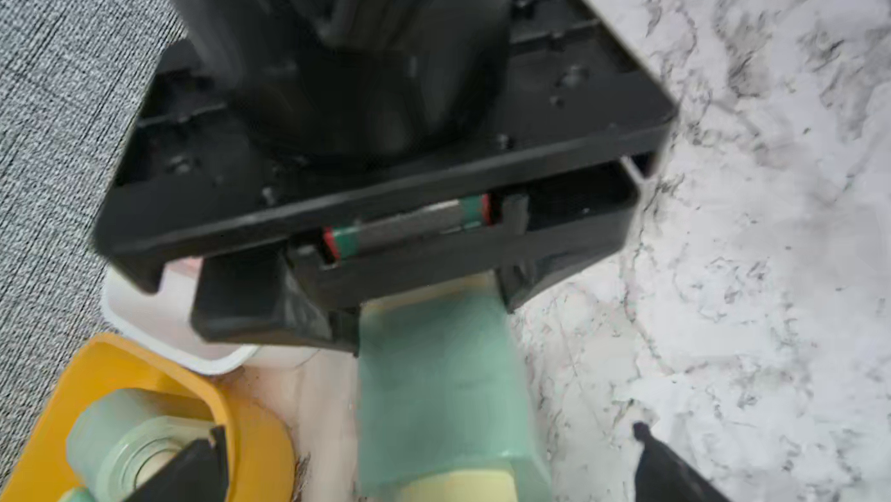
the yellow tray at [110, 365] separation from fingertips: 38 cm.
